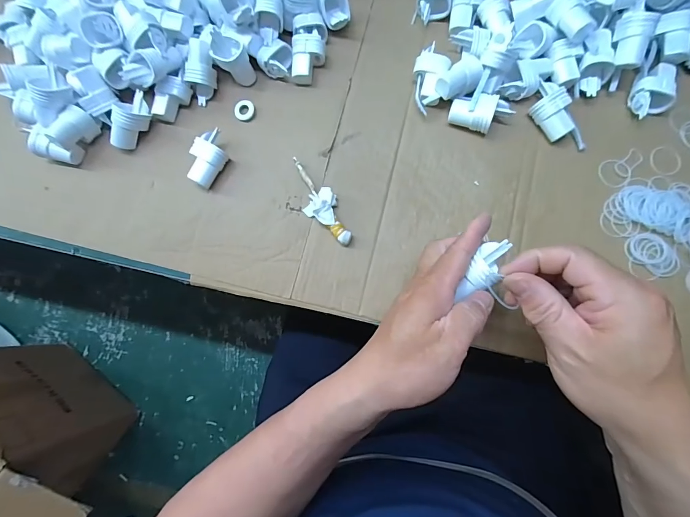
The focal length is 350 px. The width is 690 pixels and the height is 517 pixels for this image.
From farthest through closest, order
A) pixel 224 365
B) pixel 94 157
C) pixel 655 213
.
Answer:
1. pixel 224 365
2. pixel 94 157
3. pixel 655 213

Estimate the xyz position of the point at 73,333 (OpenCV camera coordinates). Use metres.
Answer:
(-0.852, 0.237, 1.106)

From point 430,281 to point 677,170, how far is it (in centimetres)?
31.3

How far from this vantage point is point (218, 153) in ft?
1.211

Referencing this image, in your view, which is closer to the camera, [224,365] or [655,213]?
[655,213]

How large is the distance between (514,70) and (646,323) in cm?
28.6

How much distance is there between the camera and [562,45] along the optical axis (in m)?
0.362

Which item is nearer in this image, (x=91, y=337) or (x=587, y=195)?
(x=587, y=195)

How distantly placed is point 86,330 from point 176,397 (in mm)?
360

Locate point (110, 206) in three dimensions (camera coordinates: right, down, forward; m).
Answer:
(-0.259, -0.057, 0.389)

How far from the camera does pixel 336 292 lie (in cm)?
35.9

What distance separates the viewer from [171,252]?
379 mm

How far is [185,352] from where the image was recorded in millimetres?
1072

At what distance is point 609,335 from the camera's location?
0.204 m

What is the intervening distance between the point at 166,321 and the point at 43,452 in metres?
0.420

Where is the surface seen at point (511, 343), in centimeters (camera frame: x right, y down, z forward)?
(16.1, 8.3, 34.2)

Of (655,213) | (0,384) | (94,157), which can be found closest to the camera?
(655,213)

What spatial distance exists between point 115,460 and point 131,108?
43.43 inches

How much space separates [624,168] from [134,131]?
52.3 cm

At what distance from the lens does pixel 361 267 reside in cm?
36.4

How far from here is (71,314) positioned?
110.3cm

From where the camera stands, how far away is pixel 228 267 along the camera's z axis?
0.370 meters

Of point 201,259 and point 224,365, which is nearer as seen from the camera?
point 201,259
